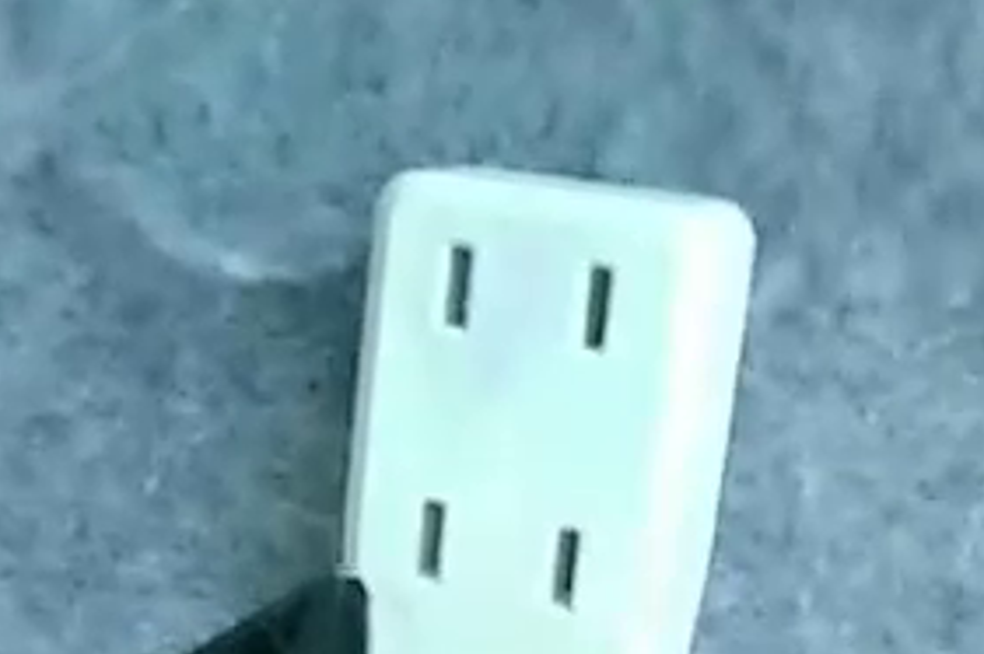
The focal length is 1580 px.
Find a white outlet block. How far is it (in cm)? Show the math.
Location: (548, 456)
Edges: (350, 467), (715, 517)
Size in pixels = sqrt((715 - 350)^2 + (517 - 467)^2) = 368 px
Actual size: about 3.2 cm
Distance = focal length * actual size / size in pixels = 1580 * 3.2 / 368 = 13.7 cm
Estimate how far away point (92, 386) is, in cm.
14.7
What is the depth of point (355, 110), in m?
0.143
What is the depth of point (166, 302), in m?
0.146
